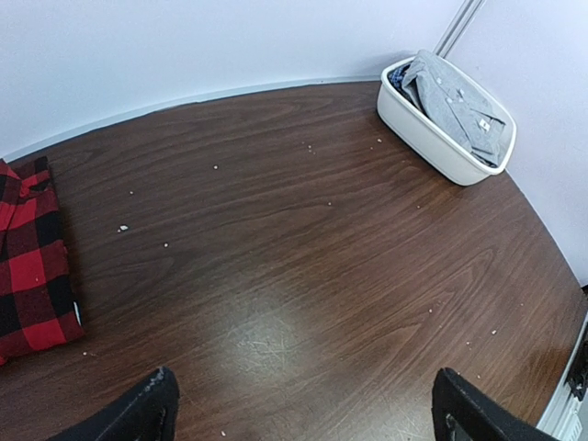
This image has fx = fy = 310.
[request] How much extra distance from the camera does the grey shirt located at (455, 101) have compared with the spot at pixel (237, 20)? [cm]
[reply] About 12.3 centimeters
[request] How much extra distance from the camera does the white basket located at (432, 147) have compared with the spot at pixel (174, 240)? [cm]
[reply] About 15.2 centimeters
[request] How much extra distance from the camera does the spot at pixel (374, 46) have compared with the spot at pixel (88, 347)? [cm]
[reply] About 32.4 centimeters
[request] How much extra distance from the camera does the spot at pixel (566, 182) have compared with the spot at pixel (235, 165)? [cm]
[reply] About 13.4 centimeters
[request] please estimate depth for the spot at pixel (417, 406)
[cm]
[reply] About 29.6 centimeters
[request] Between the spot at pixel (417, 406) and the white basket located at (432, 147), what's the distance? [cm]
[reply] About 38.8 centimeters
